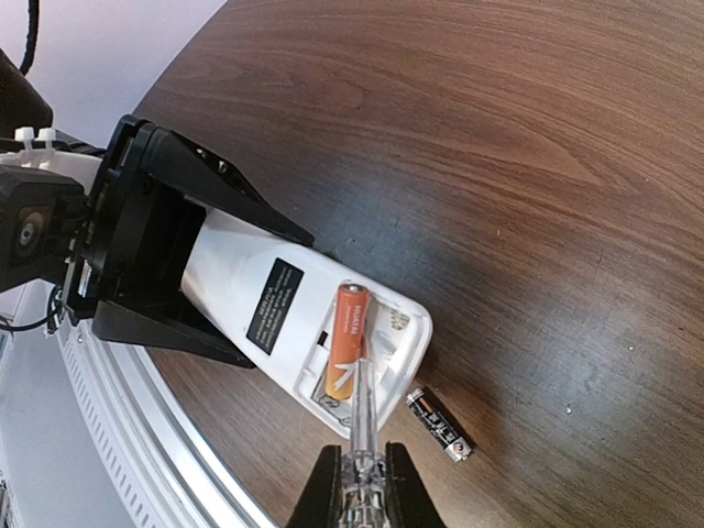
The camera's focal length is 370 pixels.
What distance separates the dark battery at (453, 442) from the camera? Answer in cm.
15.7 cm.

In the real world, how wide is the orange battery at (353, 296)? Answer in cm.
1.1 cm.

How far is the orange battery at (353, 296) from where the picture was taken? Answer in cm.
12.1 cm.

